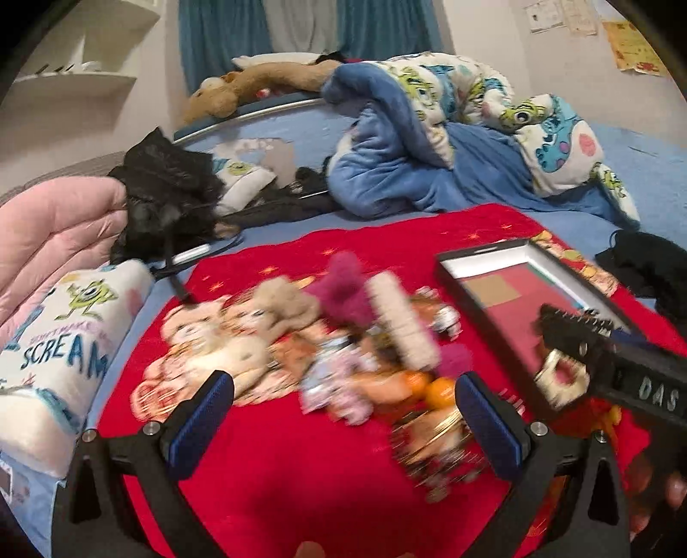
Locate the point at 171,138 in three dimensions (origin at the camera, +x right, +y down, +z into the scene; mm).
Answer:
(-907, -818, 979)

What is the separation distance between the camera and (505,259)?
16.32 inches

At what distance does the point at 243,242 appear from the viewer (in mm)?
800

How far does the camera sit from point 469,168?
73.1cm

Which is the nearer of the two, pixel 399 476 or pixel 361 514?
pixel 361 514

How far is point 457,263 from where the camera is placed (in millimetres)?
419

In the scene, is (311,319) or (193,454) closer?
(193,454)

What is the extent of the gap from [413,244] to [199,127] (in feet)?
3.966

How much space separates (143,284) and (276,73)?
1.047 metres

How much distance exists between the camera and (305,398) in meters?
0.243

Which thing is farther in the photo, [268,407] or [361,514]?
[268,407]

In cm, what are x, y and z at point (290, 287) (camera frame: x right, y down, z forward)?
(-7.5, -1.0, 36.5)

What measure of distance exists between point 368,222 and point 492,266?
1.417 ft

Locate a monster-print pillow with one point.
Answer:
(56,352)

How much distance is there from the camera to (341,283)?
0.295 meters

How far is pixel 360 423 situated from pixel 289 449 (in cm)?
7.3

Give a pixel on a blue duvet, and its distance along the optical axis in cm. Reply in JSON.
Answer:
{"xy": [408, 172], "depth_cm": 76.1}

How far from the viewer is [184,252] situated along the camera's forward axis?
2.461ft

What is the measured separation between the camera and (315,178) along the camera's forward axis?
3.494 feet

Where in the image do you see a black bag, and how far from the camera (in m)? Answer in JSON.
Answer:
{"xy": [168, 193], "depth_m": 0.714}
